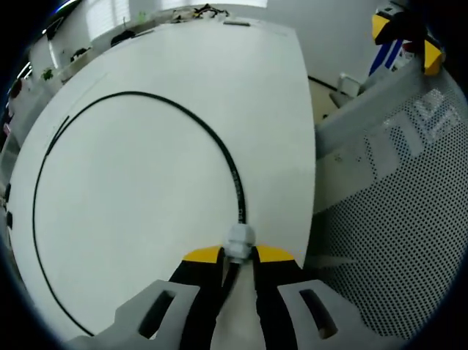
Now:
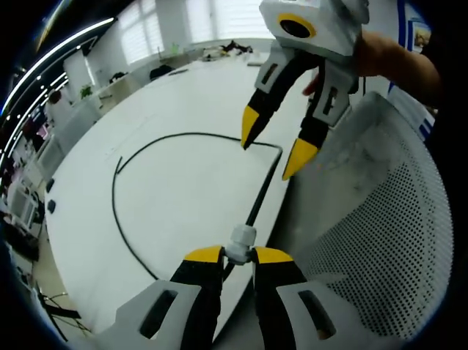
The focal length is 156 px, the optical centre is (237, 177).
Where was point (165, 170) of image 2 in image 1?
[106, 142]
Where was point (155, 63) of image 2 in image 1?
[118, 33]
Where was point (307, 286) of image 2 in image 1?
on the gripper
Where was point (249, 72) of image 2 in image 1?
[226, 29]
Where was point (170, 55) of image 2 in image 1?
[136, 23]
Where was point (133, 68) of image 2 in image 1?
[95, 42]
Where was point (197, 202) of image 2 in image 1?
[159, 196]
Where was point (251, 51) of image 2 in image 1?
[227, 15]
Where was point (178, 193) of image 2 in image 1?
[124, 181]
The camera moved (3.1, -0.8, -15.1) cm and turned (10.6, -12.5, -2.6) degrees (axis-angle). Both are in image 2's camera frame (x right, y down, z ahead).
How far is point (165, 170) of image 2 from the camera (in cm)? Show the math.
Match in image 1: (106, 142)
Lens distortion: too large to triangulate
Depth by eye ≈ 35.1 cm
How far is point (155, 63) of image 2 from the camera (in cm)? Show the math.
Match in image 1: (118, 33)
Lens distortion: too large to triangulate
Depth by eye ≈ 116.5 cm
